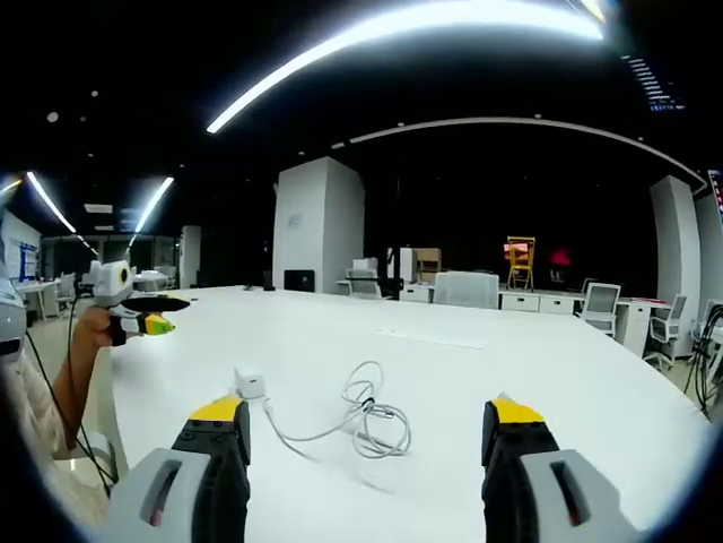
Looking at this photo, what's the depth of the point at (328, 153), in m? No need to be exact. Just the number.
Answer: 3.0
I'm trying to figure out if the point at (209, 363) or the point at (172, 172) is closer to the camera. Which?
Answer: point at (209, 363)
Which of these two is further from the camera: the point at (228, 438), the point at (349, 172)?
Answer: point at (349, 172)
